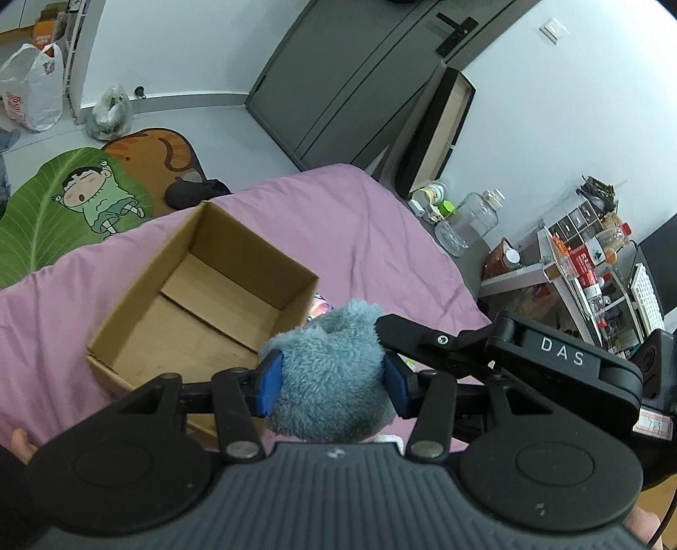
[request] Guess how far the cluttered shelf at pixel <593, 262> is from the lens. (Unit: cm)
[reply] 56.7 centimetres
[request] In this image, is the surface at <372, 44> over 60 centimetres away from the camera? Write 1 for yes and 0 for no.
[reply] 1
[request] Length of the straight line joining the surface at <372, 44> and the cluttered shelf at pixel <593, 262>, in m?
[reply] 1.141 metres
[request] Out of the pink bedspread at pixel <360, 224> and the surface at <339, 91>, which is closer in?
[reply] the pink bedspread at pixel <360, 224>
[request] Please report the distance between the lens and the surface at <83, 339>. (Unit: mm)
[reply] 234 millimetres
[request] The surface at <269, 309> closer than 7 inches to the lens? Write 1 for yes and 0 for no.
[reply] 0
